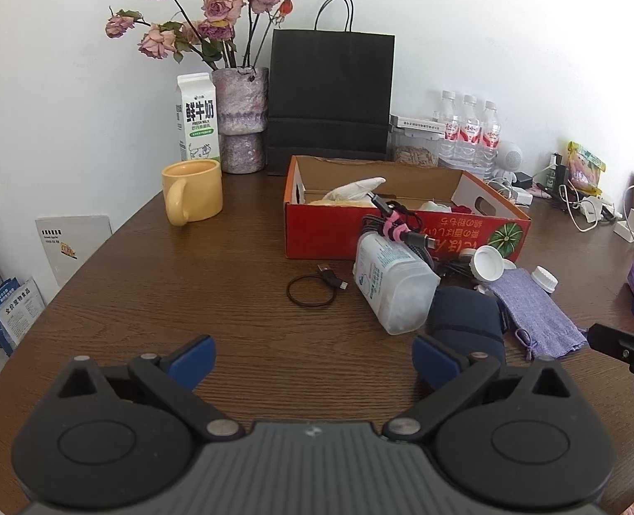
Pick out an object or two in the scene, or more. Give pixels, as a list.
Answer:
- toppled clear bottle [390,283]

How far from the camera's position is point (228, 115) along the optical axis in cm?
58.4

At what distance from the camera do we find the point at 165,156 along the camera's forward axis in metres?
0.74

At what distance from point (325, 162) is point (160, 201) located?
1.034 ft

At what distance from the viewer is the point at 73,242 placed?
0.88m

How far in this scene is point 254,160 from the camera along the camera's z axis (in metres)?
0.66

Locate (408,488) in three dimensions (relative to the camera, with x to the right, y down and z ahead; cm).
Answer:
(1.6, 4.0, 4.1)

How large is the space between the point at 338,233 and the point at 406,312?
0.13 m

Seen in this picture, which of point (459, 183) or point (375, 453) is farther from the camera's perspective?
point (459, 183)

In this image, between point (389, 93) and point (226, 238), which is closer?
point (226, 238)

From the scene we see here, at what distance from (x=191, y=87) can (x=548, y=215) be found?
84.3cm

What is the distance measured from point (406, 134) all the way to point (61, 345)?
0.68 meters

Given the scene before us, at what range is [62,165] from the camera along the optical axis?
0.73 meters

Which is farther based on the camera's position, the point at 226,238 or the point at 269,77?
the point at 269,77

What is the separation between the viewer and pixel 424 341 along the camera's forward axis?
0.12 m

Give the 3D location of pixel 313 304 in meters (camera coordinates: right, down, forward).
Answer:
(-0.003, 0.046, 0.301)

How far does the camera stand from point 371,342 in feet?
0.86

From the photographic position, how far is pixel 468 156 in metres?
0.69
